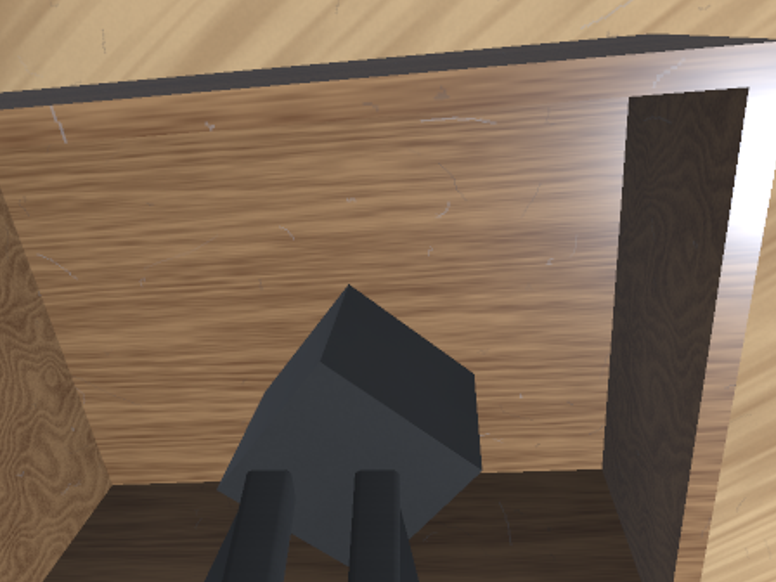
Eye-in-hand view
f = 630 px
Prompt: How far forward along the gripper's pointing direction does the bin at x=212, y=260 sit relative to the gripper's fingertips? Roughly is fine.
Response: 64 mm.

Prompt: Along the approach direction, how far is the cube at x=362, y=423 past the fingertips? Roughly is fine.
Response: 22 mm.

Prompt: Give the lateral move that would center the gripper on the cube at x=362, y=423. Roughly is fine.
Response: 4 mm to the right.

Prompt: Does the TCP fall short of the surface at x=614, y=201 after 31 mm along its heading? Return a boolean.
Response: True

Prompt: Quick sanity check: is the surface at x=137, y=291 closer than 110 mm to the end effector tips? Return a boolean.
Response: True

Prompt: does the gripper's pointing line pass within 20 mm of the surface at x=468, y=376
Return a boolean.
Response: False

